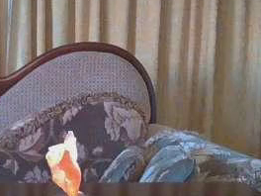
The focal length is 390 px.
How far away from the viewer does pixel (72, 109) sit? Round it.
145 cm
How far away does pixel (135, 17) sit from the point where this was shot? Round it.
234 cm
Tell me how far into the scene pixel (143, 131) sits, measured from the camera. Round it.
153 cm
Could you estimate how far pixel (259, 16) is from the camera? Round it.
252 cm
